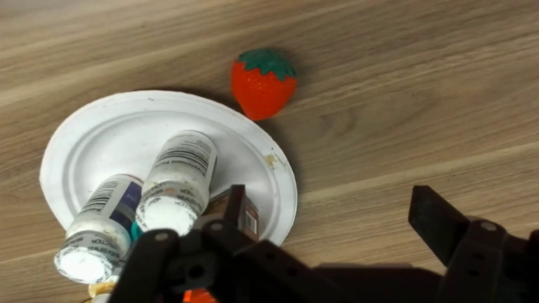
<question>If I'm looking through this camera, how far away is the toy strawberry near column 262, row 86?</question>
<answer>approximately 19.9 centimetres</answer>
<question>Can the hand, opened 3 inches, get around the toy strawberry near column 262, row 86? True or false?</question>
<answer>true</answer>
